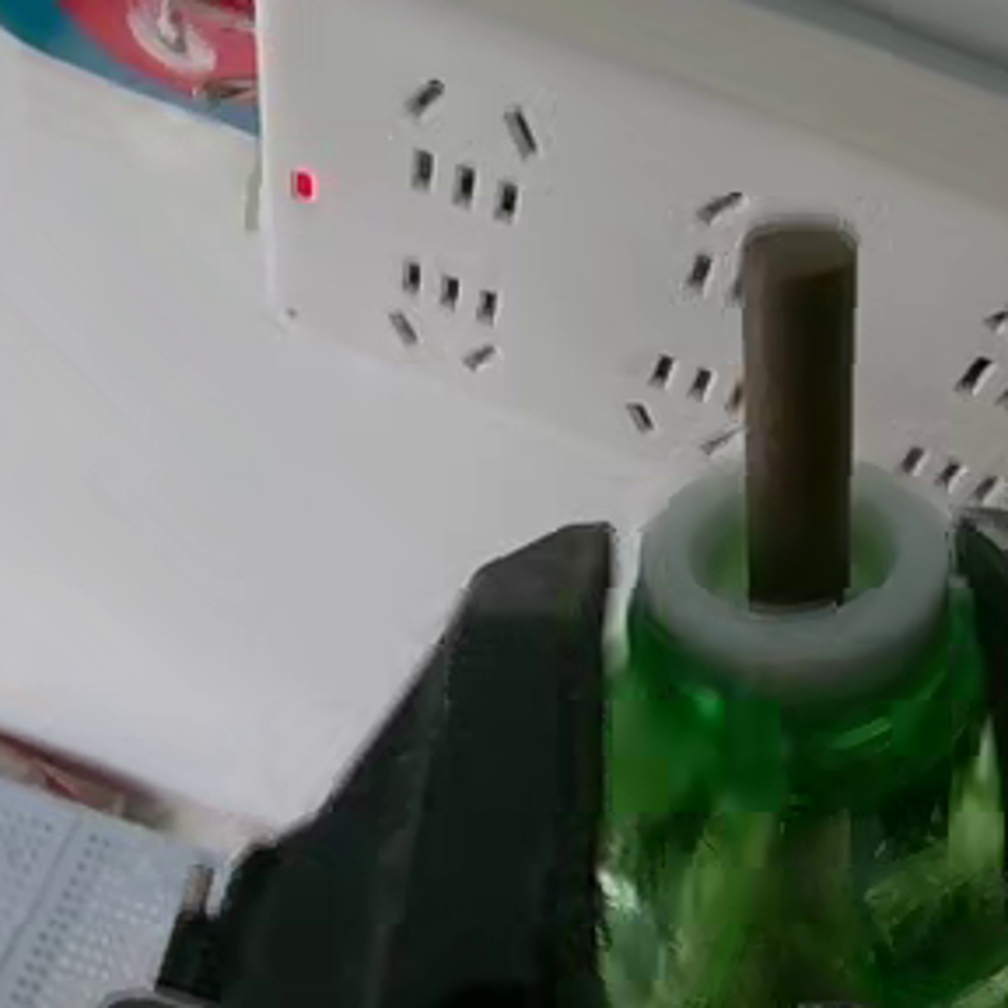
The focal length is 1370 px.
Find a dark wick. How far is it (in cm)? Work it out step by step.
Pixel: (796, 404)
Endpoints: (798, 218), (798, 603)
Span in the image = 603 - 218 = 385 px
Physical span ≈ 2.5 cm
Depth = focal length * physical span / span in the image = 1370 * 2.5 / 385 = 8.9 cm
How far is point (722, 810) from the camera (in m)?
0.093
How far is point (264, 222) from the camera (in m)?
0.212
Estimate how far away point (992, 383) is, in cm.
19.4
